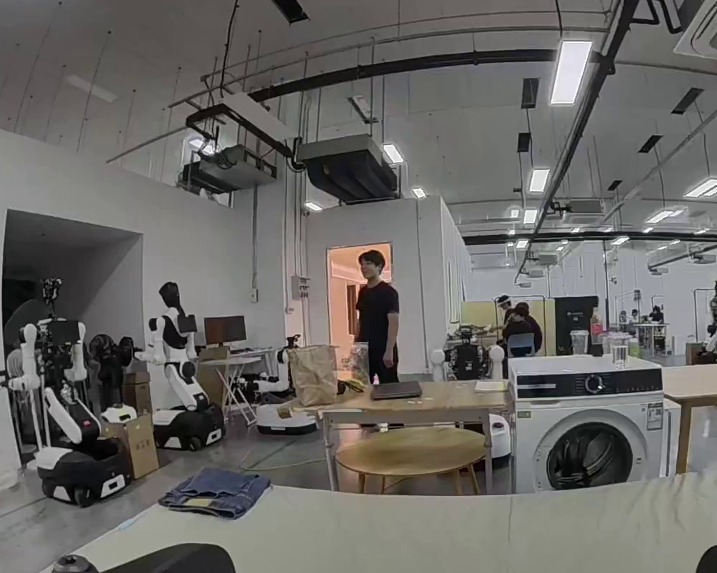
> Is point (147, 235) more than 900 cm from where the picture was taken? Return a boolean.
False
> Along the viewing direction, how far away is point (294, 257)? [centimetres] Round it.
Roughly 676 cm.
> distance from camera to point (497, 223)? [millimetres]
Close to 7975 mm.
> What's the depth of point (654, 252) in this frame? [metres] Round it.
6.46 m from the camera.
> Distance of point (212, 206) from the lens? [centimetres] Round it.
It's roughly 610 cm from the lens.
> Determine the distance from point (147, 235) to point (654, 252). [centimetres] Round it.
My estimate is 851 cm.
